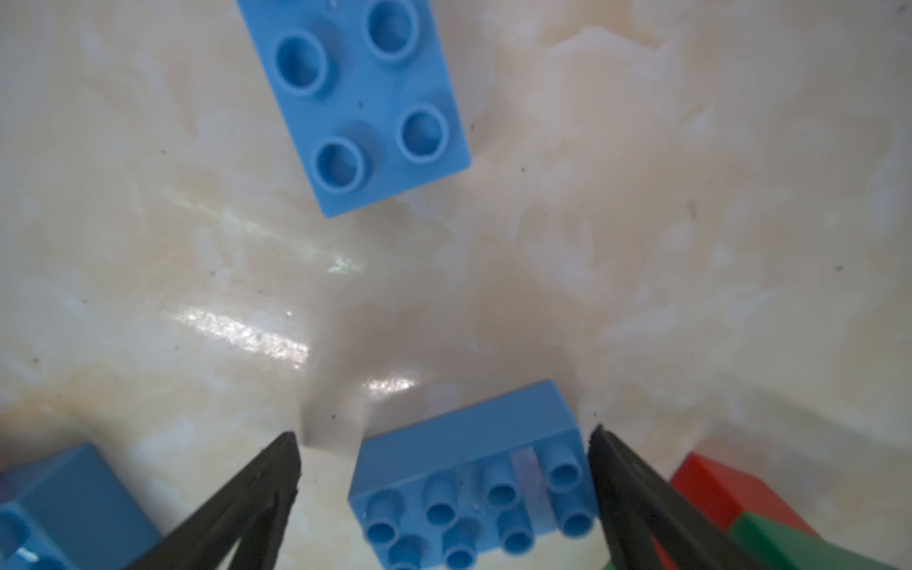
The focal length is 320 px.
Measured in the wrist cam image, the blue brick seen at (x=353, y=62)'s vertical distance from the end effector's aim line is 3.7 in up.
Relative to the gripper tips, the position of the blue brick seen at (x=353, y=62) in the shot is higher.
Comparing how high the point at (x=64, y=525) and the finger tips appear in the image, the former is lower.
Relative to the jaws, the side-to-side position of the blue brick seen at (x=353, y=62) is 0.7 in left.
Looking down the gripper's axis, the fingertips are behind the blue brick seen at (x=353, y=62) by 0.3 in.
